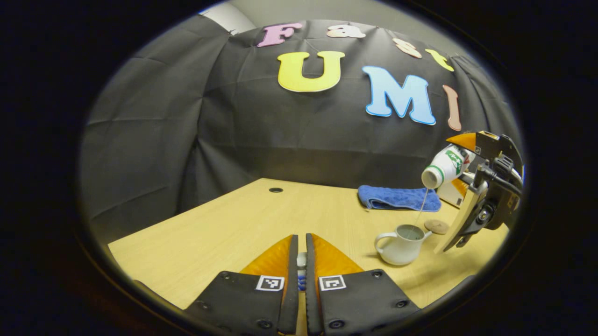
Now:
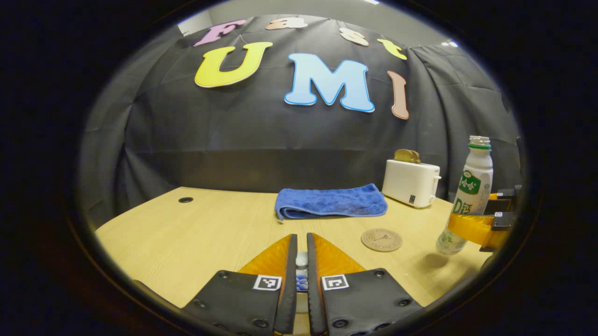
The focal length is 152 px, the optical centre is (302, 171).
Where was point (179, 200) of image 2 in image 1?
[270, 190]
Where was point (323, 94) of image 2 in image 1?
[396, 108]
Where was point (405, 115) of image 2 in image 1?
[459, 128]
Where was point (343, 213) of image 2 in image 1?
[411, 207]
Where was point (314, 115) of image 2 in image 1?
[389, 125]
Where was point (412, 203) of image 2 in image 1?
[458, 205]
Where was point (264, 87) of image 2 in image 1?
[345, 96]
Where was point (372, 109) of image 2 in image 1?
[433, 122]
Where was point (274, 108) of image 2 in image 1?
[357, 116]
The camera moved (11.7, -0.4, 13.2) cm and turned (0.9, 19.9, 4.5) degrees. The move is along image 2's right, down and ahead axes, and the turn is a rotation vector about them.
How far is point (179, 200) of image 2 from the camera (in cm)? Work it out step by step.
Same point in image 1: (270, 190)
Lens distortion: too large to triangulate
Depth by eye ≈ 41.8 cm
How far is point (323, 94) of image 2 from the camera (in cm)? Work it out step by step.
Same point in image 1: (396, 108)
Lens distortion: too large to triangulate
Depth by eye ≈ 54.8 cm
